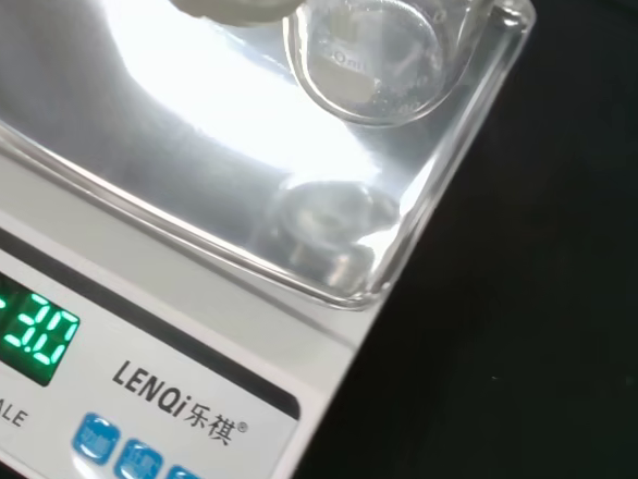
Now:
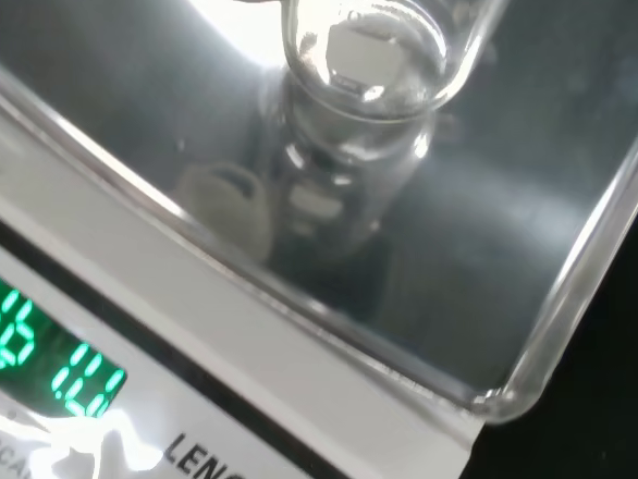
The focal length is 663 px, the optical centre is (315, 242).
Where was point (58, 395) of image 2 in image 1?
[27, 349]
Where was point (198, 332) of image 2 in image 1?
[134, 282]
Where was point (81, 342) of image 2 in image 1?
[44, 304]
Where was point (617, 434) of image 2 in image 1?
[497, 358]
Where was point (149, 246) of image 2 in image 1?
[90, 222]
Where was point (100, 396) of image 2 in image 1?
[62, 346]
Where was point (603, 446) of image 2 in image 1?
[486, 369]
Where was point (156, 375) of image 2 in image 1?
[103, 319]
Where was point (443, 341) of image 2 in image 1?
[317, 262]
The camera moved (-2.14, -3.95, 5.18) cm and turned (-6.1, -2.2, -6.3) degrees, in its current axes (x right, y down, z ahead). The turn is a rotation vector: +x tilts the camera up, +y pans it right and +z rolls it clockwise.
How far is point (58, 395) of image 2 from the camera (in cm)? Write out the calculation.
Same point in image 1: (27, 349)
Lens distortion: small
Corrected for the turn = (27, 349) rotated by (6.1, 2.2, 6.3) degrees = (53, 247)
Disparity in y = 247 - 395 = -148 px
Pixels from centre = 247 - 242 = 5 px
Depth = (focal length * move down - pixels from centre * move ahead) / disparity = (663 * (-3.95) - 5 * 5.18) / (-148) = (-2618.85 - 25.9) / (-148) = -2644.75 / (-148) = 17.9 cm
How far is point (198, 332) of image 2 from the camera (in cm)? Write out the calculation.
Same point in image 1: (134, 282)
Lens distortion: small
Corrected for the turn = (134, 282) rotated by (6.1, 2.2, 6.3) degrees = (162, 193)
Disparity in y = 193 - 332 = -139 px
Pixels from centre = 193 - 242 = -49 px
Depth = (focal length * move down - pixels from centre * move ahead) / disparity = (663 * (-3.95) - (-49) * 5.18) / (-139) = (-2618.85 - (-253.82)) / (-139) = -2365.03 / (-139) = 17.0 cm
